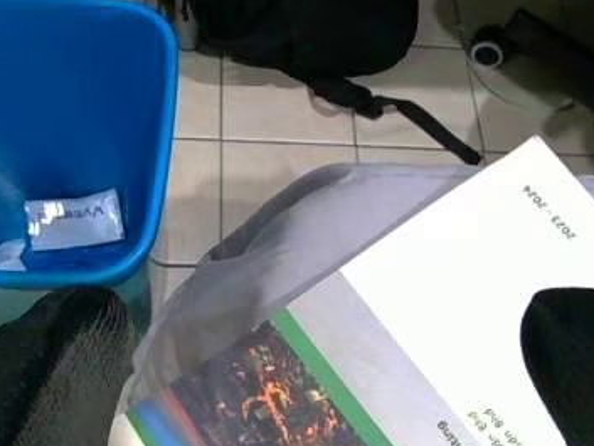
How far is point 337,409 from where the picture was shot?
0.305 meters

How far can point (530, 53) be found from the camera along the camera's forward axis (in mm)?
1028

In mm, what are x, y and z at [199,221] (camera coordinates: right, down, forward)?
(-127, -1, 892)

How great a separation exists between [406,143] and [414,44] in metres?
0.182

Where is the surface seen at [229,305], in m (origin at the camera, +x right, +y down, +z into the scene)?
(-0.036, 0.045, 0.366)

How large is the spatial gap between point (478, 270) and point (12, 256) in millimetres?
633

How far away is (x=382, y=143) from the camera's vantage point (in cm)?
98.0

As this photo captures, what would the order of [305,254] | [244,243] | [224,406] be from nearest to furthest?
1. [224,406]
2. [305,254]
3. [244,243]

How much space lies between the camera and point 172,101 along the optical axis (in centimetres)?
55.1

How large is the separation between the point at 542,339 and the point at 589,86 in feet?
3.355

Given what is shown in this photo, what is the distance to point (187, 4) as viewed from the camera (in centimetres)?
92.2

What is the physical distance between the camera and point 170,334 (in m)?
0.418

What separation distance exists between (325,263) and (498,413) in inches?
4.29

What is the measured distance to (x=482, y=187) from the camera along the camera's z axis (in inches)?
14.52

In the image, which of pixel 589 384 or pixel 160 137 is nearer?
pixel 589 384

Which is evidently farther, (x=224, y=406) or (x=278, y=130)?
(x=278, y=130)

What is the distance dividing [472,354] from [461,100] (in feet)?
2.514

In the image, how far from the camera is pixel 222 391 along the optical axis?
30.5cm

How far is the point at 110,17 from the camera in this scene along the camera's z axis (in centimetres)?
60.7

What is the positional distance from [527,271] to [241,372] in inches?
6.05

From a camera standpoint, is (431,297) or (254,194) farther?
(254,194)

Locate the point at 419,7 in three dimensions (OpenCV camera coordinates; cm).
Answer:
(19.4, -33.9, 110.2)

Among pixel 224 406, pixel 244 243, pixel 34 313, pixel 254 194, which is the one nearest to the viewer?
pixel 34 313
